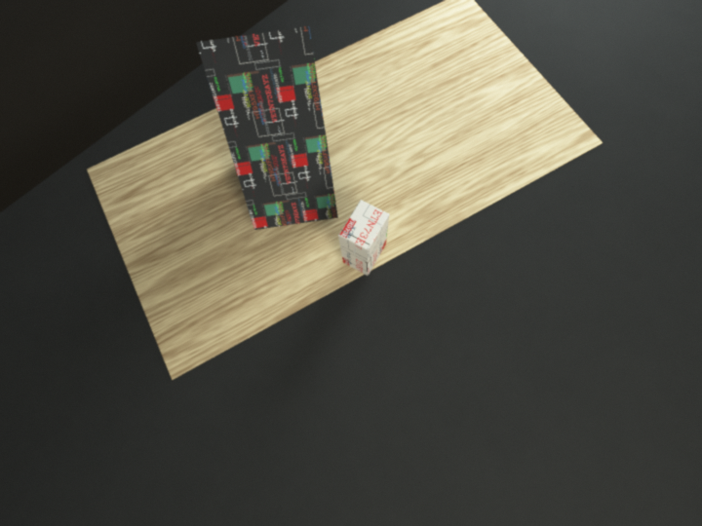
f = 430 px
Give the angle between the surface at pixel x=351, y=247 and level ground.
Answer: 89 deg
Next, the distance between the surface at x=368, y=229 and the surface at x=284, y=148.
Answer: 0.115 meters
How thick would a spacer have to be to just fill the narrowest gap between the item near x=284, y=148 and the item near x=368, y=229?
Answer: 0.031 meters
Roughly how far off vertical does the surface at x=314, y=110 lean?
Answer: 31 deg
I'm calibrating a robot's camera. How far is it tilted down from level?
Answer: 71 deg
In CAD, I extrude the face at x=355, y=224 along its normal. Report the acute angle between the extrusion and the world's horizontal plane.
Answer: 90 deg
